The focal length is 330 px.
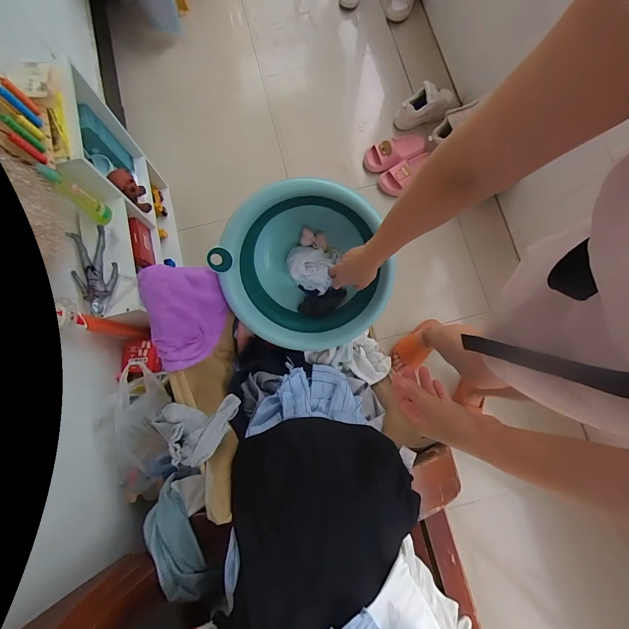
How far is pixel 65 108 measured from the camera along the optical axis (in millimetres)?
732

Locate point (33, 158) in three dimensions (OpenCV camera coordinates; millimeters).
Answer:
(-555, -308, 650)

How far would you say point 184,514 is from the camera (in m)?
0.64

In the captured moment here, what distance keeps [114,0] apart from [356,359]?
1.66 m

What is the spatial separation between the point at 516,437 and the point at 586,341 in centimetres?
15.6

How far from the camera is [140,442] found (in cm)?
72.2

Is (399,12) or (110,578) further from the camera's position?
(399,12)

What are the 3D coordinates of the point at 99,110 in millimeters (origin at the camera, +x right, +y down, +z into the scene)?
(-581, -552, 887)

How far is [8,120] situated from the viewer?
0.61 metres

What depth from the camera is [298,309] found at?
84.2 centimetres

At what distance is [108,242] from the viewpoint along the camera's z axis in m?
0.83

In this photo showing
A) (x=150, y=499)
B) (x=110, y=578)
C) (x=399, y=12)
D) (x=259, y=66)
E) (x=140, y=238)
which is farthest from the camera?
(x=259, y=66)

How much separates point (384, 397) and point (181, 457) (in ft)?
1.57

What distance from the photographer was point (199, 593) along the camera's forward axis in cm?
62.6

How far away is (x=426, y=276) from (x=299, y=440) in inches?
62.91

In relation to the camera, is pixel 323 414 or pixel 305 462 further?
pixel 323 414

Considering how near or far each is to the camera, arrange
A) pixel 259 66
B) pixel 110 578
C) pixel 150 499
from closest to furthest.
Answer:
1. pixel 110 578
2. pixel 150 499
3. pixel 259 66

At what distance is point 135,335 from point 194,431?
19.15 inches

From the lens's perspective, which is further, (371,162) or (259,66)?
(259,66)

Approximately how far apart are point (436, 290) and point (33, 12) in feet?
6.56

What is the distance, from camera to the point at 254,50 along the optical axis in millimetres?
1709

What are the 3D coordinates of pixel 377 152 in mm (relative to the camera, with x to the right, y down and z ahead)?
(243, -627, 1269)

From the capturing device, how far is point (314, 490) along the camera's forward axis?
54.0 centimetres
